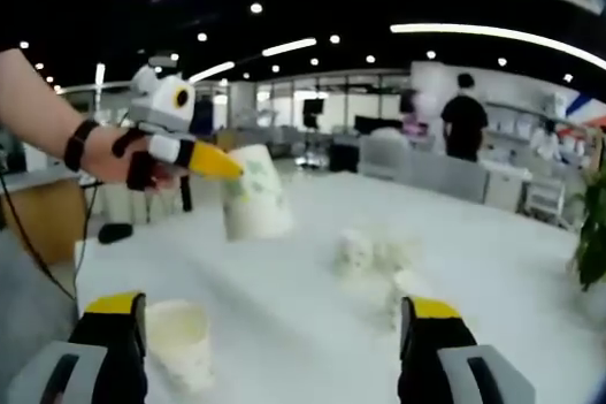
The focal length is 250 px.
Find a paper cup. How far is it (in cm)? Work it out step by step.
Position in the image: (257, 212)
Edges: (251, 146), (260, 237)
Apparent span = √((260 - 251)² + (237 - 146)²) = 91 px
Physical span ≈ 8.7 cm
Depth = focal length × physical span / apparent span = 250 × 8.7 / 91 = 23.9 cm
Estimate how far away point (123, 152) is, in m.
0.234
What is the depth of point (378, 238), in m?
0.391
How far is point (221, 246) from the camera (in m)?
0.514
